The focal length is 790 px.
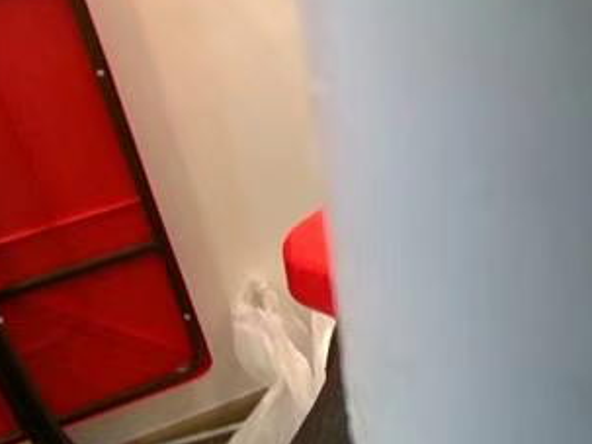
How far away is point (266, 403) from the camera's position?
0.985 metres

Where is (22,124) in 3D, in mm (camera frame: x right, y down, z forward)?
(-287, -105, 887)

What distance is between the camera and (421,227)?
0.165ft

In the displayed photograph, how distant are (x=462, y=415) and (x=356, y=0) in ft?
0.093

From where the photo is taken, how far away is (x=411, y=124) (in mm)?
48

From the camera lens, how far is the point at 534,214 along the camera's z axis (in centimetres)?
4.5

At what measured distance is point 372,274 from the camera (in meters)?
0.056

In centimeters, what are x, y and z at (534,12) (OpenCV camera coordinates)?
(1.3, -1.1, 4.1)

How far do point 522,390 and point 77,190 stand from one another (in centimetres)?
91.5

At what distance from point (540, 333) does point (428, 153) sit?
0.013 meters

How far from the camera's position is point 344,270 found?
61 mm

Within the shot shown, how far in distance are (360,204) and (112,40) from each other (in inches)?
35.52

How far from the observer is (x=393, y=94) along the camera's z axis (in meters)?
0.048

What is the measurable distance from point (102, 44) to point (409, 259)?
0.906 m

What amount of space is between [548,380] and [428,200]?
0.046 ft

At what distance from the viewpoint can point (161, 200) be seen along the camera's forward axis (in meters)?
0.996

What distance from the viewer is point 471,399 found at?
0.173 ft

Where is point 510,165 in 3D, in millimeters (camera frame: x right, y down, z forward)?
(12, -3, 45)
